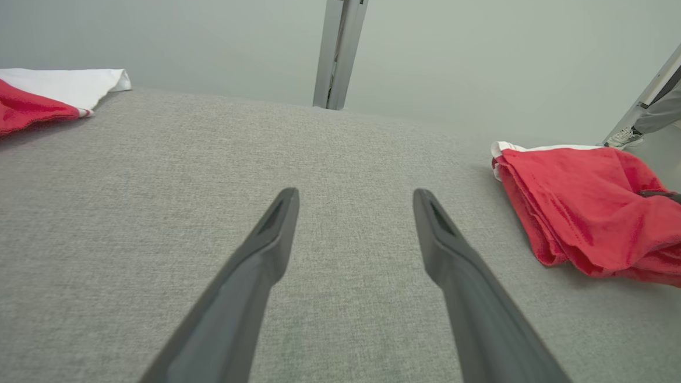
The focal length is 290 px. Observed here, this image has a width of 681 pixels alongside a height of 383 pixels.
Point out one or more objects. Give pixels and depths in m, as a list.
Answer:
- grey post (342, 41): 0.589 m
- garment (587, 204): 0.226 m

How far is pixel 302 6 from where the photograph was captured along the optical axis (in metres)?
0.529

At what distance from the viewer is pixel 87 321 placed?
0.435 ft

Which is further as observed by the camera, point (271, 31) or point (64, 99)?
point (271, 31)

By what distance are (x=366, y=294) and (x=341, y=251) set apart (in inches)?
1.28

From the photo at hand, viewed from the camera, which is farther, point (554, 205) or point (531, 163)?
point (531, 163)

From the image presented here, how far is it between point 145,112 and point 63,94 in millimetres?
69

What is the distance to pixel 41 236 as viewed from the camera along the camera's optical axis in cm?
15.8

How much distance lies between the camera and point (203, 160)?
0.232 meters

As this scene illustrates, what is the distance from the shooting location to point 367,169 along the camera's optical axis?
0.266m

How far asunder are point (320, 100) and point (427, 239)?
0.629 metres

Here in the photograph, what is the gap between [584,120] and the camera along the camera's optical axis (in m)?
0.848

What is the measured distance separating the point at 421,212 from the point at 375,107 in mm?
650

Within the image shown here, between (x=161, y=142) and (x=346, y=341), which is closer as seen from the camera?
(x=346, y=341)

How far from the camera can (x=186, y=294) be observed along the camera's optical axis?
0.496 feet

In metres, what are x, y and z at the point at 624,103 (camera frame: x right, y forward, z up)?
(0.900, 0.826, 0.279)

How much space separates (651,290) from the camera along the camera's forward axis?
223mm

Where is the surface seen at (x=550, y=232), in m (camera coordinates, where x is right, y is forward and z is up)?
(0.167, 0.218, -0.033)
